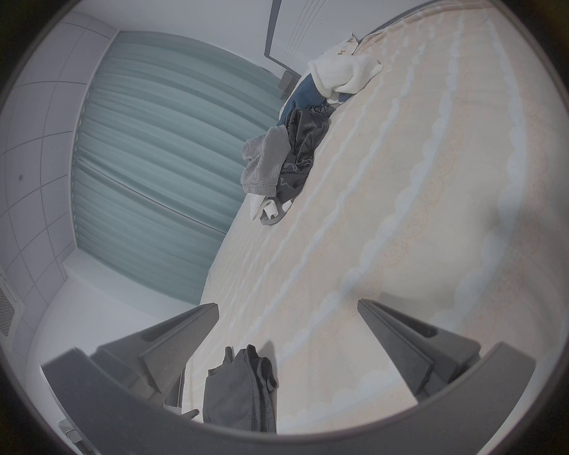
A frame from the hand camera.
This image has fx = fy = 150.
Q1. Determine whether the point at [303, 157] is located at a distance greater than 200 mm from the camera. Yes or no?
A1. yes

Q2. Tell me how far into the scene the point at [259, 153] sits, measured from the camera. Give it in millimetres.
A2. 323 mm

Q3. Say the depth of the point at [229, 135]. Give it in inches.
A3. 49.5 in

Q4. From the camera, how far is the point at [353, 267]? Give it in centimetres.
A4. 12.9 cm

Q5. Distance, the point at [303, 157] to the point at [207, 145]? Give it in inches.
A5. 53.9 in

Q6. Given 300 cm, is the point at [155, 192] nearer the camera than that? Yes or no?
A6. yes

